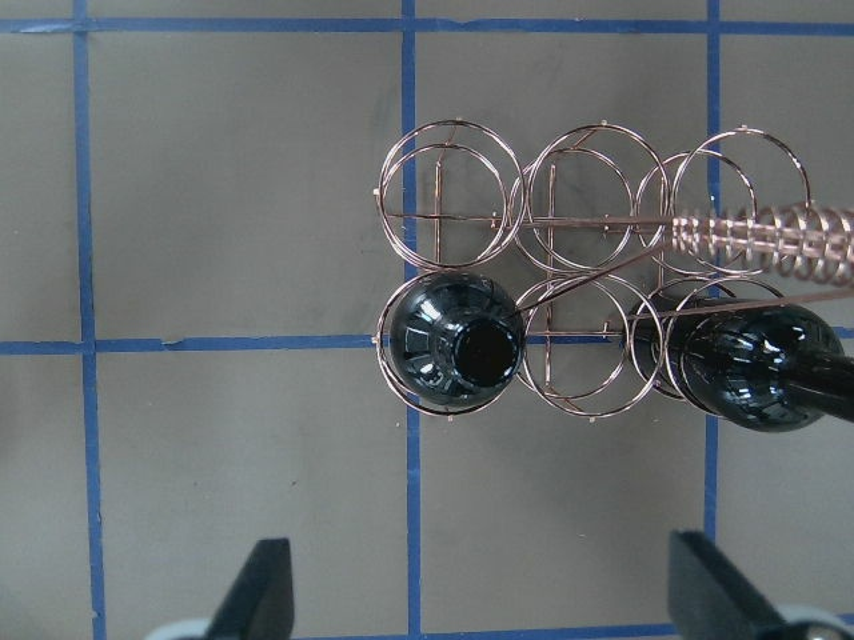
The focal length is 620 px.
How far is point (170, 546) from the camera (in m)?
0.473
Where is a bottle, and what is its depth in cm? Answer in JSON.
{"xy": [475, 363], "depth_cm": 22.1}
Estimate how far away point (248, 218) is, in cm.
46.3
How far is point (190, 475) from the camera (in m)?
0.471
